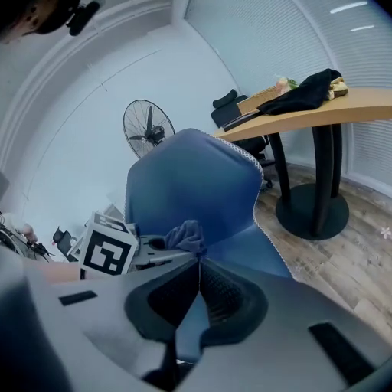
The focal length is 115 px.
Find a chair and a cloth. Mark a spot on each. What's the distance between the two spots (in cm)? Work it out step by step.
Chair: at (195, 195), depth ≈ 33.0 cm
Cloth: at (184, 234), depth ≈ 21.3 cm
Gap across the image ≈ 8.1 cm
Depth gap = 33.0 - 21.3 = 11.7 cm
Distance = √(gap across the image² + depth gap²) = √(8.1² + 11.7²) = 14.2 cm
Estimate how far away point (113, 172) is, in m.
1.276
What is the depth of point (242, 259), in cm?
32.8
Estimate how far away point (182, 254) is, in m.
0.189
